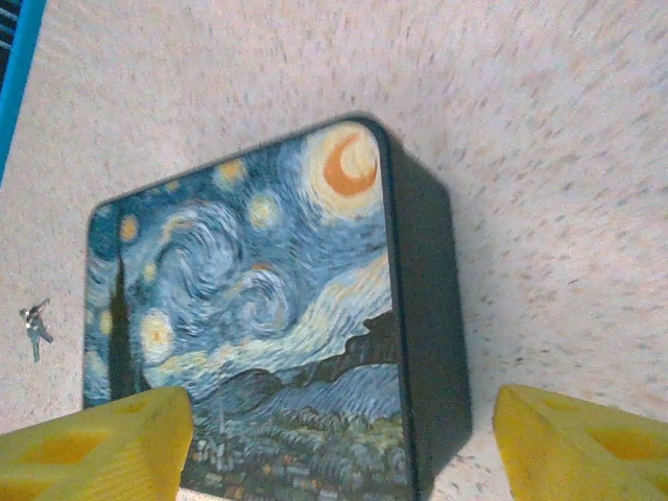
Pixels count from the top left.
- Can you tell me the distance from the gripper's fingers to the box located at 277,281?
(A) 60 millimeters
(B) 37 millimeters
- A
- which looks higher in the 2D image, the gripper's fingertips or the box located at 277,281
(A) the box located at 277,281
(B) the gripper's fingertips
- A
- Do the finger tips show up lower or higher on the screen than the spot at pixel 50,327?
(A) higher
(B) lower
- B
